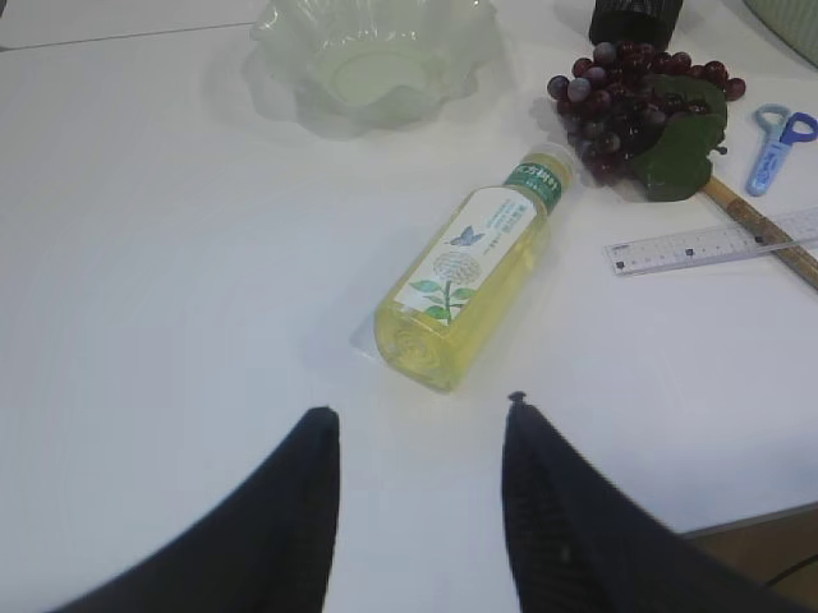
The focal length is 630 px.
If the robot must leave behind whichever item appears nearer the bottom of the photo, which of the grape seen at column 580, row 88 or the bottle seen at column 436, row 319 does it take?
A) the bottle
B) the grape
B) the grape
Which way should the grape seen at column 580, row 88 slide to reach the farther side edge of the photo, right or left?
A) left
B) right
A) left
